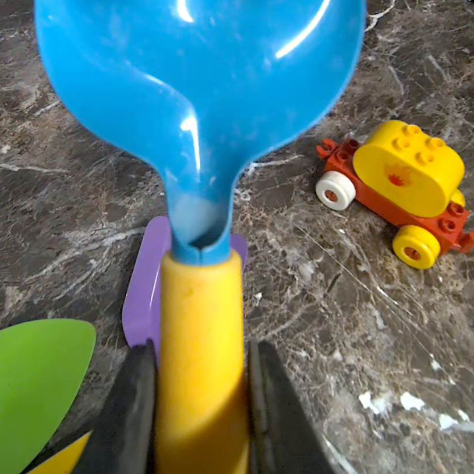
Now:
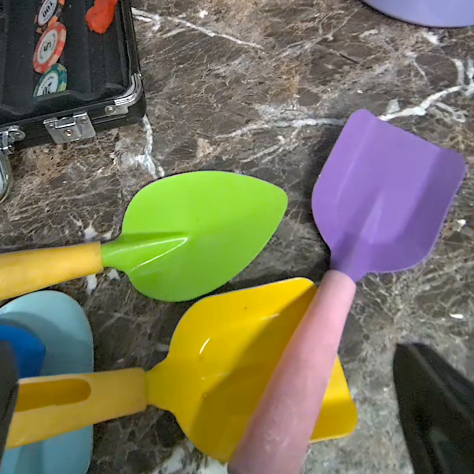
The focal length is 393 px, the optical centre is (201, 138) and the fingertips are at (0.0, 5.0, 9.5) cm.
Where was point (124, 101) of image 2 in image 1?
out of view
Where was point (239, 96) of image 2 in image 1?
[47, 228]
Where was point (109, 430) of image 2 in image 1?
out of view
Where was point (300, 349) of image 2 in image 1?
out of view
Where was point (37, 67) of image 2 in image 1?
out of view
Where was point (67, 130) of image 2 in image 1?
out of view
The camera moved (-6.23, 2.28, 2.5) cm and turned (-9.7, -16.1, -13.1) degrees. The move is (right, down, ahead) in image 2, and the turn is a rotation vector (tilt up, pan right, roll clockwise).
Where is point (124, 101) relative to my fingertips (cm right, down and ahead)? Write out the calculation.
In image 1: out of view, so can't triangulate
Estimated depth ≈ 25.7 cm
Right of the camera = (x − centre x) × depth / focal length = (124 − 201) × 25.7 / 393 = -5.0 cm
Down from the camera = (y − centre y) × depth / focal length = (101 − 138) × 25.7 / 393 = -2.4 cm
Offset = (right, down, depth) − fingertips = (-5.0, -2.4, 25.7) − (0.0, 5.0, 9.5) = (-5.0, -7.4, 16.2) cm
Between the fingers? no
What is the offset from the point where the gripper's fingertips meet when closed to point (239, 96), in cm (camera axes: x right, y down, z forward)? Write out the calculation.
In image 1: (47, 228)
Lens distortion: small
With the camera's turn undone = (47, 228) rotated by (9.7, 16.1, 13.1) degrees = (158, 135)
Parallax in x = 158 − 239 = -81 px
Pixels from centre = 158 − 201 = -43 px
Depth = (focal length × move right − pixels from centre × move ahead) / parallax = (393 × (-6.23) − (-43) × 2.5) / (-81) = (-2448.39 − (-107.5)) / (-81) = -2340.89 / (-81) = 28.9 cm
Right of the camera ≈ 2.8 cm
Down from the camera ≈ -2.9 cm
Offset = (right, down, depth) − fingertips = (2.8, -2.9, 28.9) − (0.0, 5.0, 9.5) = (2.8, -7.9, 19.4) cm
Between the fingers? no
